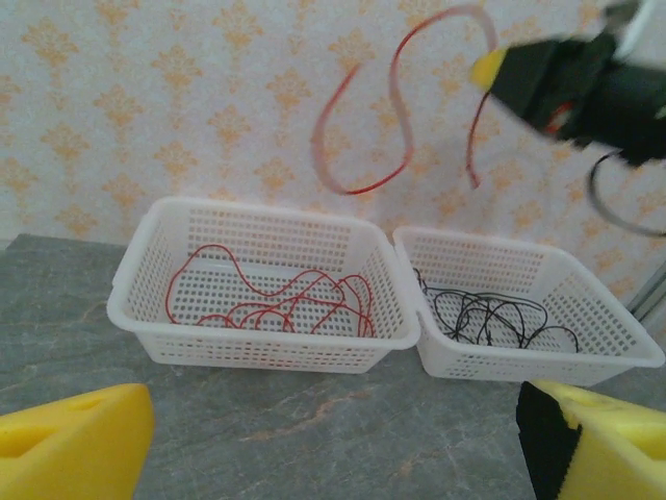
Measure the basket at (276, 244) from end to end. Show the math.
Physical size: about 34.8 cm
Endpoints: (115, 277), (406, 292)
Size in the image = sqrt((406 - 115)^2 + (292 - 277)^2) = 291 px
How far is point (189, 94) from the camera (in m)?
0.531
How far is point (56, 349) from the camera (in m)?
0.477
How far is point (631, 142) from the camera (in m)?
0.266
